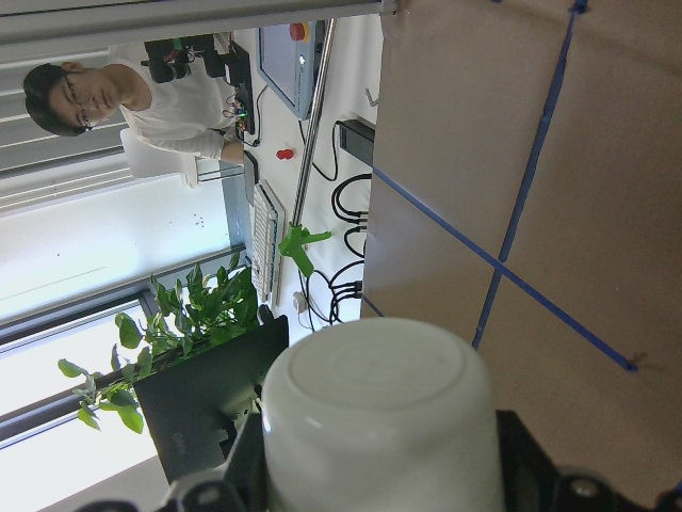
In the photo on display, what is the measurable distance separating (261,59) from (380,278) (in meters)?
0.536

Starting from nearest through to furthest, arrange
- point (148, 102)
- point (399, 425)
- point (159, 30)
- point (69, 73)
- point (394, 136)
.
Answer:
point (399, 425) < point (159, 30) < point (394, 136) < point (69, 73) < point (148, 102)

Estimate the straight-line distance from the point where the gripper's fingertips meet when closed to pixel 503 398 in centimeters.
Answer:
48.9

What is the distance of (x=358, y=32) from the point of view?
0.729 meters

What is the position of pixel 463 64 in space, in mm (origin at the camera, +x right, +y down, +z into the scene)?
(118, -188, 487)

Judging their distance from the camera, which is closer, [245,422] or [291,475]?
[291,475]

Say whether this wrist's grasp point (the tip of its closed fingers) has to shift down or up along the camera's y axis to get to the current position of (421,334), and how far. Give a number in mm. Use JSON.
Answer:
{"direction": "up", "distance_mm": 37}

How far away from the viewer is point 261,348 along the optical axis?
40.71 inches

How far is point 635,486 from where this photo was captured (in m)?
0.470

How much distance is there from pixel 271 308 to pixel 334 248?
0.609 meters

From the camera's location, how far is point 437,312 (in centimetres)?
66.1

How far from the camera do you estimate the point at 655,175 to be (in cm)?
36.3

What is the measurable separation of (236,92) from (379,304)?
0.720m

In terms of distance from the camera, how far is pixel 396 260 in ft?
2.319

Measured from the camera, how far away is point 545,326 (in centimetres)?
50.4

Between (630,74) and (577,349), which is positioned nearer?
(630,74)

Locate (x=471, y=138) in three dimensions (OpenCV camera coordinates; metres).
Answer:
(0.131, -0.121, 0.508)

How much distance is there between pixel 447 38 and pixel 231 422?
37.23 inches

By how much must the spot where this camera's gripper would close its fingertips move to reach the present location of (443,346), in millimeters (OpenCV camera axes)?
(14, -35, -34)

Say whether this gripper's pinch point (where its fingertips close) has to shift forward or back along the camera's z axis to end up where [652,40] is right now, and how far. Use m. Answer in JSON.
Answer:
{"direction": "forward", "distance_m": 0.176}

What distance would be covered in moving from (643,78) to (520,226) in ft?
0.574

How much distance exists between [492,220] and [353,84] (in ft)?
1.238

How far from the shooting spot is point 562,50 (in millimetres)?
394

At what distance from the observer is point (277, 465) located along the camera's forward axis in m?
0.115

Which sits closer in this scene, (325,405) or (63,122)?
(325,405)

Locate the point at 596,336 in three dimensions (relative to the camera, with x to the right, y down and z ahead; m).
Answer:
(0.232, 0.074, 0.454)

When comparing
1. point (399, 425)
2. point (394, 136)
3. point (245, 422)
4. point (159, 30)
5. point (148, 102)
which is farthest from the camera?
point (148, 102)
